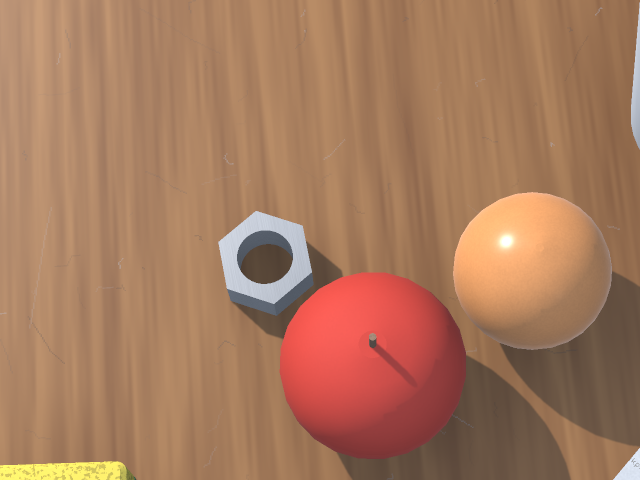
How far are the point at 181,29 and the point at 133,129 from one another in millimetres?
46

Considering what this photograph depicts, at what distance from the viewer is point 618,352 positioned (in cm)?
59.9

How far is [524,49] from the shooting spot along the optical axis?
637 millimetres

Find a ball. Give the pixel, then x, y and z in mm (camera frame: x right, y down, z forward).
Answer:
(532, 271), at (73, 11, 552)

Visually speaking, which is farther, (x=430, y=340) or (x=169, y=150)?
(x=169, y=150)

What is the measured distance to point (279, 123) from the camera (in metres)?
0.63

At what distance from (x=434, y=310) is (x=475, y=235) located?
0.03 metres

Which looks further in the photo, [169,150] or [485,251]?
[169,150]

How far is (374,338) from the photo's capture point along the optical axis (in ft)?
1.74

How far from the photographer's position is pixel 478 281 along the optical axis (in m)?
0.56

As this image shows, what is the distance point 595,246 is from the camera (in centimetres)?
56.2

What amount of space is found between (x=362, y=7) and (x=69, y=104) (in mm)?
123

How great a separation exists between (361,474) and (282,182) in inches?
4.63

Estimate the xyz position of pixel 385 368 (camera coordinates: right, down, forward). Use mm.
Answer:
(22, 43, 538)

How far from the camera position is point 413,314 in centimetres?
54.7

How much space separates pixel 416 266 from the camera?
61.1 centimetres

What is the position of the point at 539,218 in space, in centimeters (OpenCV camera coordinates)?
(7.6, -0.7, 55.9)
